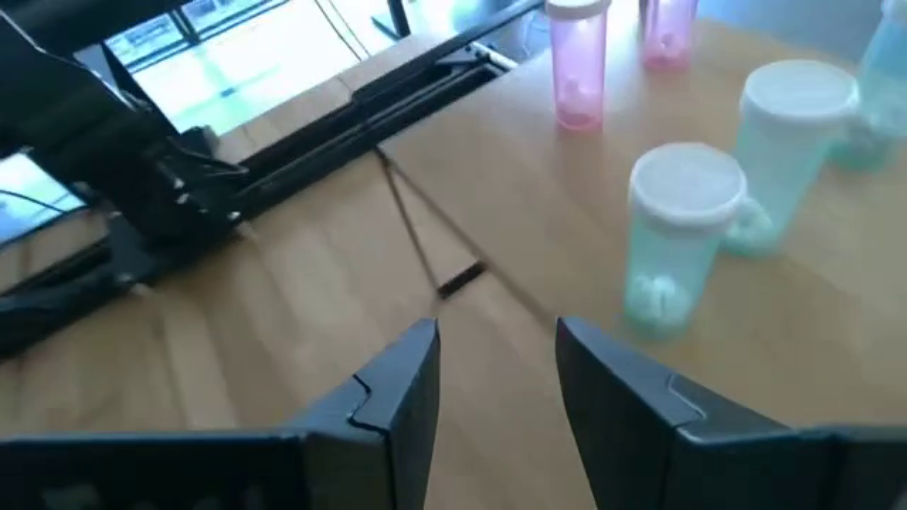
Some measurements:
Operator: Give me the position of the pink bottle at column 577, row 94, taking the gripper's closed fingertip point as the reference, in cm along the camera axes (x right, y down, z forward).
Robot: (4.2, -9.3, 10.3)
